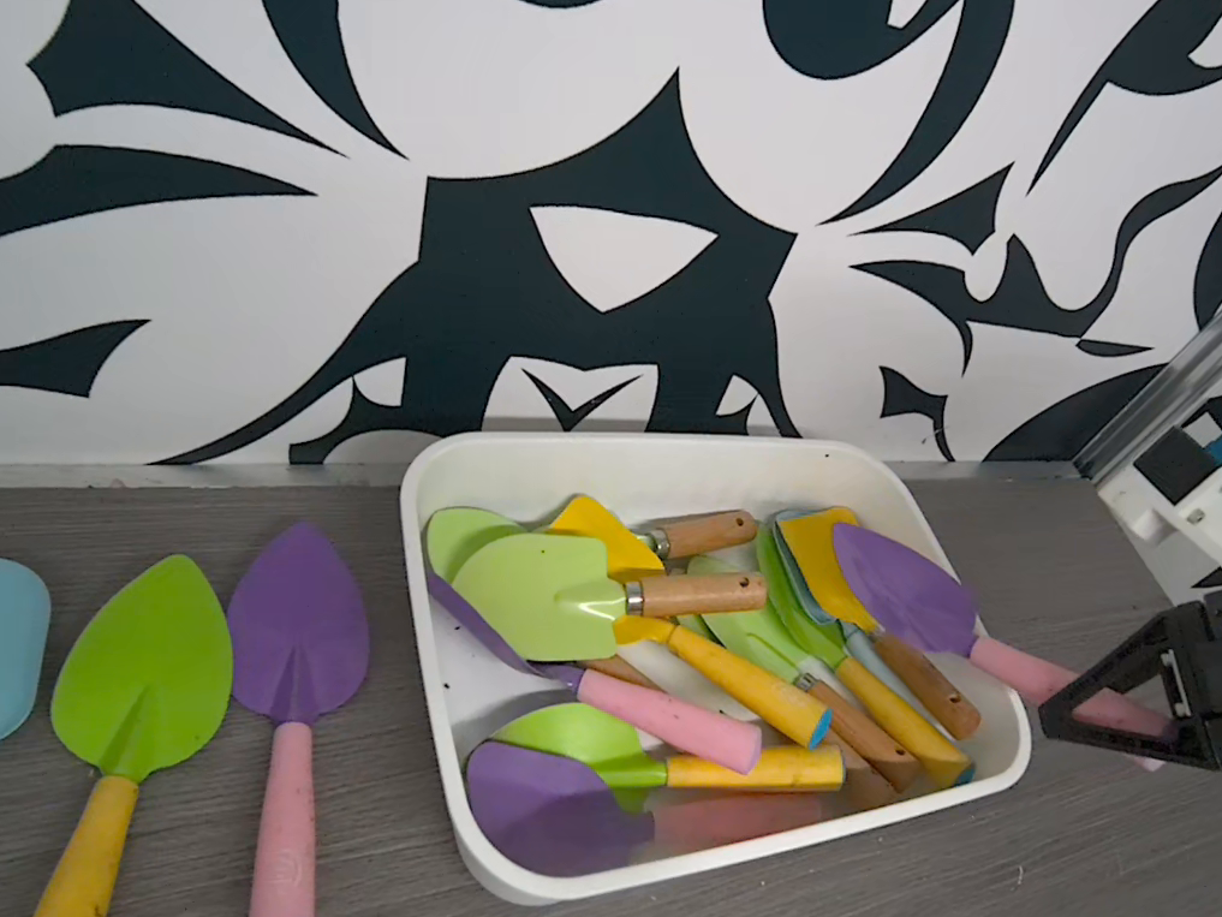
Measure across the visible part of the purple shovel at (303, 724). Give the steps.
True span: about 19.9 cm
Edge pixels: (292, 527), (314, 910)
Span in the image = sqrt((314 - 292)^2 + (910 - 527)^2) = 384 px
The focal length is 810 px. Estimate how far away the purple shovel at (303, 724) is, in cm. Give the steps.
Distance = focal length * true span / span in the image = 810 * 19.9 / 384 = 42.0 cm
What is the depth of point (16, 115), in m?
0.34
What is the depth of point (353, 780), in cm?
40.6
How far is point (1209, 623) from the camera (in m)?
0.34
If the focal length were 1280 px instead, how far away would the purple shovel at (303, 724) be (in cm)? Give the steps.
Distance = focal length * true span / span in the image = 1280 * 19.9 / 384 = 66.3 cm
